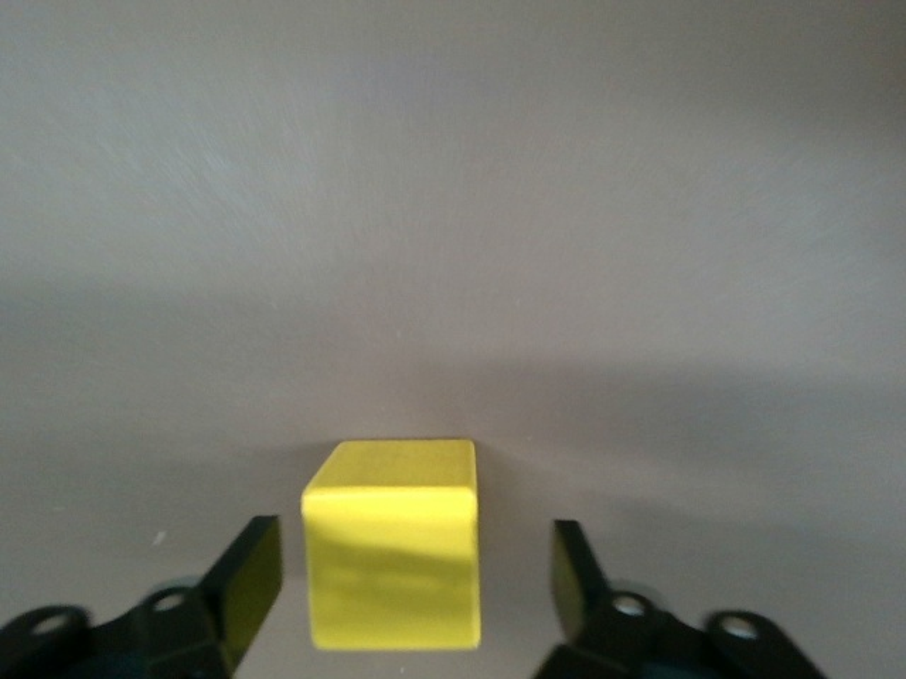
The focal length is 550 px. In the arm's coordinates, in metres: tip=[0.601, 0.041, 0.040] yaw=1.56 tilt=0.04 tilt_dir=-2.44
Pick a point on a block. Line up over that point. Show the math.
Block: pixel (394, 545)
Spot straight below the gripper: (420, 540)
Gap right in the picture ≈ -0.007 m
Gap up in the picture ≈ 0.002 m
Picture right, in the arm's axes = (cos(yaw), sin(yaw)) = (cos(1.56), sin(1.56)) = (0.011, 1.000)
Picture up, in the arm's axes = (-sin(yaw), cos(yaw)) = (-1.000, 0.011)
Move = gap right * picture right + gap up * picture up = -0.007 * (0.011, 1.000) + 0.002 * (-1.000, 0.011) = (-0.002, -0.007) m
Target = tip + move = (0.601, 0.041) + (-0.002, -0.007) = (0.599, 0.034) m
Distance to move = sqrt((-0.002)^2 + (-0.007)^2) = 0.007 m
Lined up to begin with (within 0.02 m)? 0.007 < 0.02, so yes
